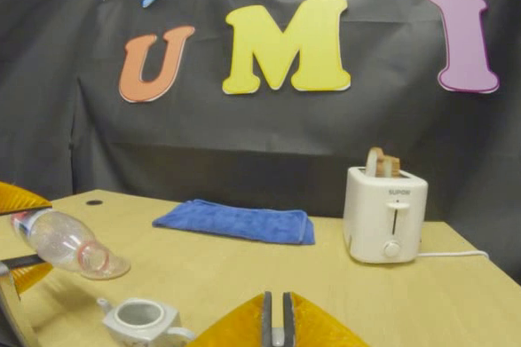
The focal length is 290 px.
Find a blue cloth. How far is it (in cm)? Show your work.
Position in the image: (281, 227)
Endpoints: (166, 214), (313, 229)
Size in the image = sqrt((313 - 166)^2 + (229 - 214)^2) = 148 px
Physical size ≈ 35.3 cm
Distance from the camera = focal length * physical size / size in the image = 290 * 35.3 / 148 = 69.2 cm
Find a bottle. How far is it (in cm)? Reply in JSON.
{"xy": [49, 232], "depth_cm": 21.1}
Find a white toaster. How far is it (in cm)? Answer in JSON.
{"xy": [383, 209], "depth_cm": 44.8}
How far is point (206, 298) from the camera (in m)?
0.365
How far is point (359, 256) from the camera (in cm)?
48.3
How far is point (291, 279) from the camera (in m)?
0.433
